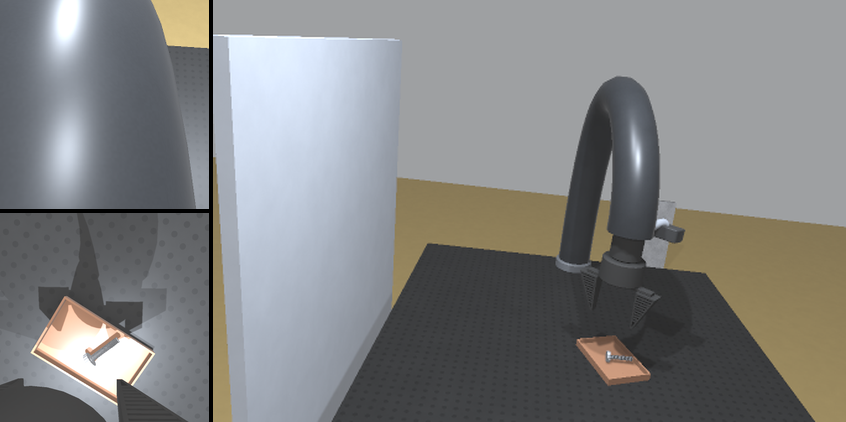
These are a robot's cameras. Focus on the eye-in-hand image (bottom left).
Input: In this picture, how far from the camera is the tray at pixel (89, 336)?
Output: 9.0 inches
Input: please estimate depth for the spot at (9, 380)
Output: 9.6 inches
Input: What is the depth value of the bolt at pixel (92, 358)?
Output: 8.6 inches
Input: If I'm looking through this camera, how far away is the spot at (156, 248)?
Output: 8.5 inches
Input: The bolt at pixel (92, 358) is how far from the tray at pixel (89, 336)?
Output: 1.0 inches
